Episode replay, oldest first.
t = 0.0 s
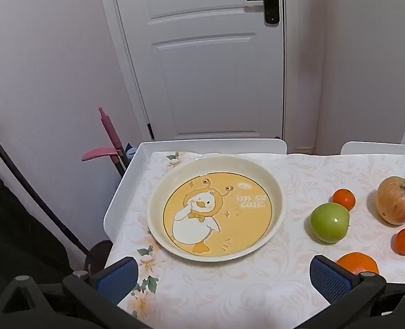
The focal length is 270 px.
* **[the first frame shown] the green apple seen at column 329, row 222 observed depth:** 31 cm.
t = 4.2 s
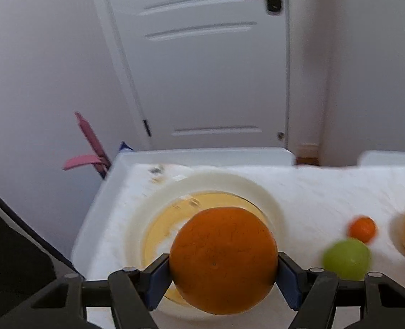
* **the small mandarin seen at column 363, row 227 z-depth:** 26 cm.
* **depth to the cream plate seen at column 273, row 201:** 31 cm.
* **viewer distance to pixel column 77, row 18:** 90 cm.
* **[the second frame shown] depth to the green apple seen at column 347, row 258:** 23 cm.
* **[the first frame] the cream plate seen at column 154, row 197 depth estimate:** 40 cm.
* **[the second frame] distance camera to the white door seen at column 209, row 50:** 113 cm.
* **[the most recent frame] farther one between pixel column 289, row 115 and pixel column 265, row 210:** Pixel column 289, row 115.
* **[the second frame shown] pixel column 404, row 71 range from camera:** 44 cm.
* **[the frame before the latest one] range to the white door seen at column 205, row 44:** 118 cm.
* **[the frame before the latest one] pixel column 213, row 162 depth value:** 45 cm.
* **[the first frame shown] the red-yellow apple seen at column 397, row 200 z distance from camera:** 29 cm.
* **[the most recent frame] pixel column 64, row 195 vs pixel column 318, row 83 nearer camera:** Pixel column 64, row 195.
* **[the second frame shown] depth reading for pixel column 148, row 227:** 34 cm.
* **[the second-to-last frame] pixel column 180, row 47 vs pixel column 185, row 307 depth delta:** 92 cm.
